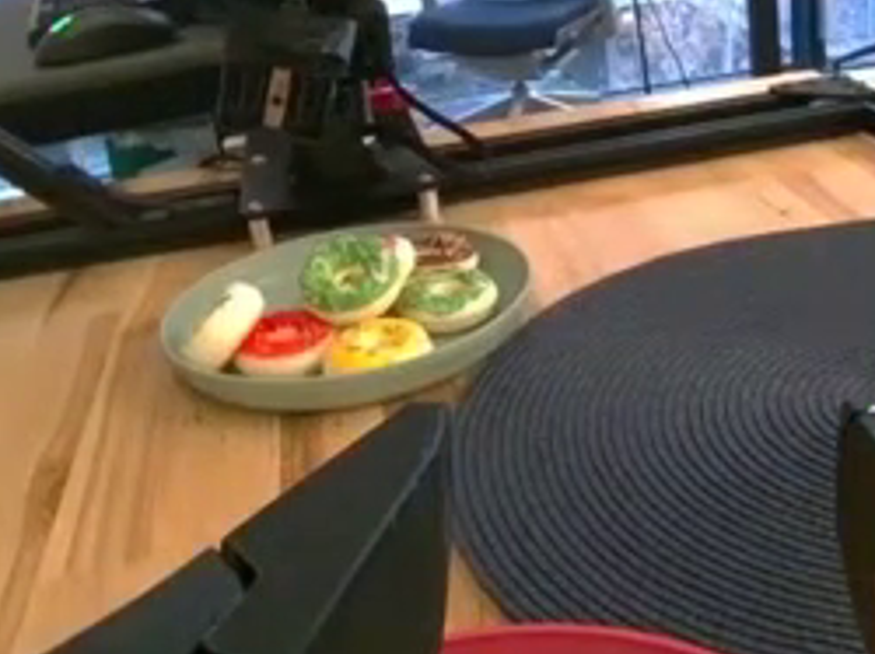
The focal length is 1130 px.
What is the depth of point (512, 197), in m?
0.751
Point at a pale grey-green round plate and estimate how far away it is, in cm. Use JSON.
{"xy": [306, 393], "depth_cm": 49.5}
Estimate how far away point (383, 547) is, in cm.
7.7
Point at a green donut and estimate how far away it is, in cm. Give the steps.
Location: (355, 264)
Opposite edges: (302, 295), (393, 250)
Size in pixels = sqrt((393 - 302)^2 + (295 - 250)^2) = 102 px
Actual size: about 5.0 cm
Distance = focal length * actual size / size in pixels = 1130 * 5.0 / 102 = 55.4 cm
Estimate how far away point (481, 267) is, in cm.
60.3
